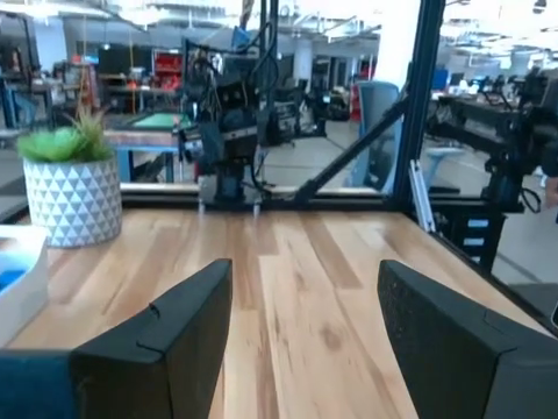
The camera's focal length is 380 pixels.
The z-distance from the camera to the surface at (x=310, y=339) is 0.391 m.
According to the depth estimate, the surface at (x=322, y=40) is 3.934 m from the camera.
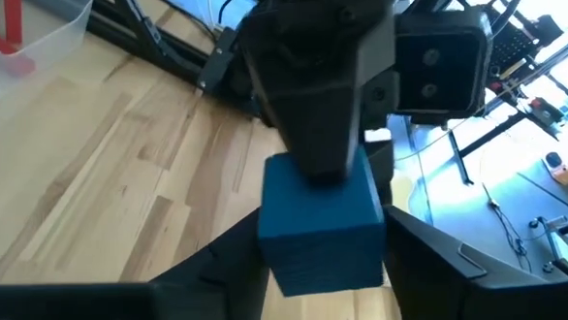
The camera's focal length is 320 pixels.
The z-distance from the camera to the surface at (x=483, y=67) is 0.148 m.
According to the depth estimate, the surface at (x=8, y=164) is 0.342 m from the camera.
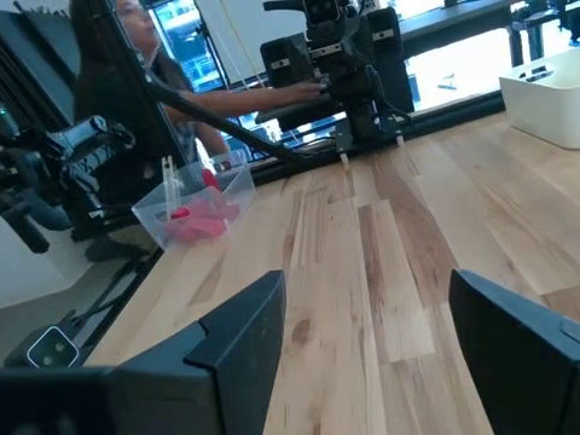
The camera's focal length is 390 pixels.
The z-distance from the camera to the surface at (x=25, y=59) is 2.079 m.
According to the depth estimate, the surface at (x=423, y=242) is 0.405 m from the camera.
